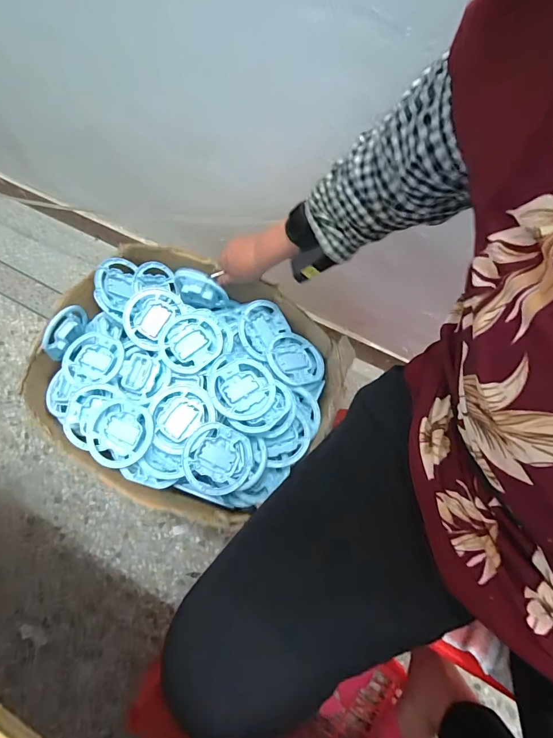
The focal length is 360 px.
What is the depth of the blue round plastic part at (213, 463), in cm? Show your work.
Endpoints: (216, 421), (216, 496)
True size ≈ 11.1 cm
Size in pixels = 496 − 421 = 75 px
Distance = focal length × true size / size in pixels = 360 × 11.1 / 75 = 53.3 cm
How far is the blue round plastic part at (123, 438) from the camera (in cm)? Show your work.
Endpoints: (119, 398), (119, 469)
True size ≈ 10.8 cm
Size in pixels = 469 − 398 = 71 px
Distance = focal length × true size / size in pixels = 360 × 10.8 / 71 = 54.8 cm
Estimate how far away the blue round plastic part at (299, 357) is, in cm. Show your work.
Endpoints: (267, 360), (323, 360)
True size ≈ 9.6 cm
Size in pixels = 323 − 267 = 56 px
Distance = focal length × true size / size in pixels = 360 × 9.6 / 56 = 61.7 cm
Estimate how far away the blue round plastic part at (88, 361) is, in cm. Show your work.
Endpoints: (62, 357), (124, 357)
True size ≈ 10.3 cm
Size in pixels = 124 − 62 = 62 px
Distance = focal length × true size / size in pixels = 360 × 10.3 / 62 = 59.8 cm
